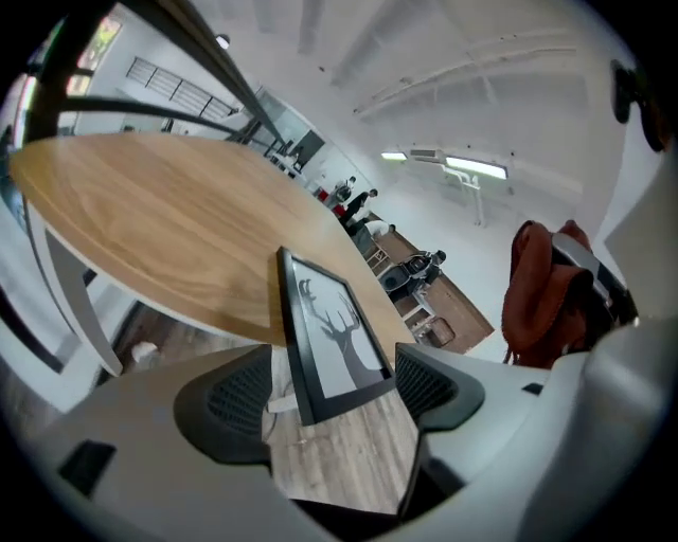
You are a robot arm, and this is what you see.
Q: how far past the spot at (434, 244) is the spot at (364, 164), depth-wise
A. 284 cm
B. 184 cm
C. 440 cm
D. 119 cm
A: B
Q: From the spot at (484, 309), how far is the spot at (434, 244)?
A. 196 cm
B. 106 cm
A: A
Q: Depth reading at the spot at (395, 154)?
A. 824 cm
B. 386 cm
C. 1761 cm
A: B
Q: Distance of the spot at (484, 309) from the lens?
A. 71 cm
B. 424 cm
C. 129 cm
D. 234 cm
A: D
Q: Is the spot at (470, 241) less than 100 cm from the camera?
A. Yes
B. No
A: B
